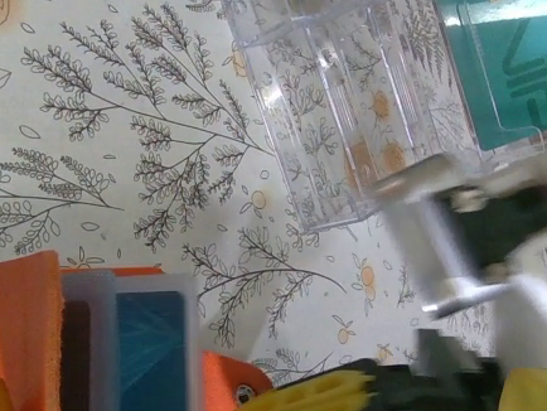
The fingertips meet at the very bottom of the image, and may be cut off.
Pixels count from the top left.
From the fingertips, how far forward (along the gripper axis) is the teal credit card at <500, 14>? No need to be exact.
19 centimeters.
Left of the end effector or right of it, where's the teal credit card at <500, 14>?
Right.
